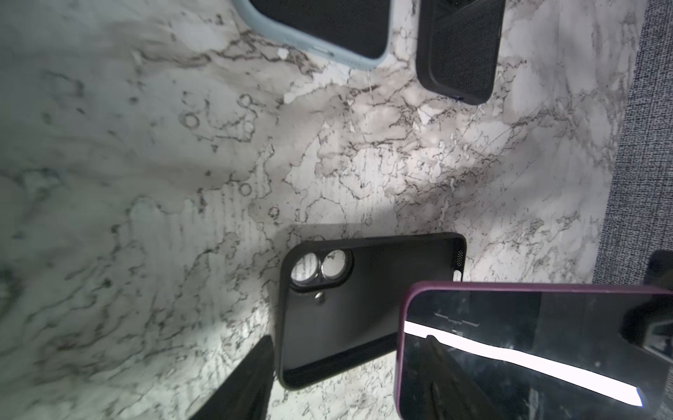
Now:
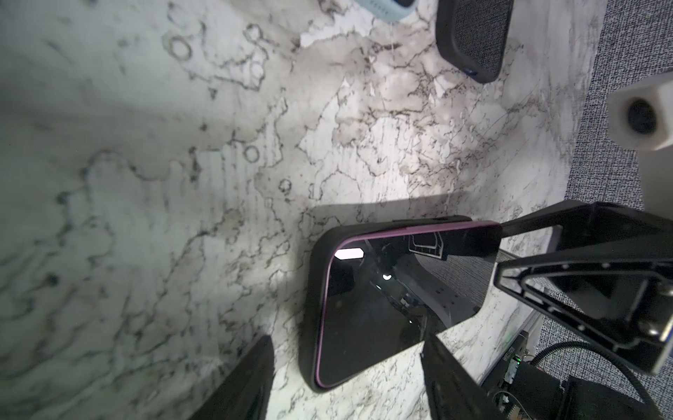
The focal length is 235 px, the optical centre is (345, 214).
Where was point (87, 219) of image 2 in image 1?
[129, 242]
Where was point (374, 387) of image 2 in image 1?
[368, 392]
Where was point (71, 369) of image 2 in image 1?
[118, 345]
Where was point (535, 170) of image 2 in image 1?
[558, 181]
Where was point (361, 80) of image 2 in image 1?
[340, 120]
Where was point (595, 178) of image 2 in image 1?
[646, 185]
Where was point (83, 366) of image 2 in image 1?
[125, 344]
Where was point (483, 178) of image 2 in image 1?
[485, 193]
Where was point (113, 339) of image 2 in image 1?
[144, 327]
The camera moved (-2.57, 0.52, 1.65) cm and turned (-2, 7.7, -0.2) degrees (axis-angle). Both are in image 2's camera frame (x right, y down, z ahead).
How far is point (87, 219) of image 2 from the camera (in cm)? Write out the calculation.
In image 1: (129, 242)
Lens distortion: small
Corrected for the turn = (129, 242) rotated by (2, -7.7, 0.2) degrees = (63, 236)
Parallax in x = 63 - 87 = -24 px
Pixels from centre = 63 - 345 = -282 px
Depth = (focal length × move right - pixels from centre × move ahead) / parallax = (235 × (-2.57) - (-282) × 1.65) / (-24) = (-603.95 - (-465.3)) / (-24) = -138.65 / (-24) = 5.8 cm
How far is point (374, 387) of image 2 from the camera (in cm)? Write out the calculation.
In image 1: (368, 392)
Lens distortion: small, but non-square pixels can throw off triangulation
Estimated depth ≈ 15.4 cm
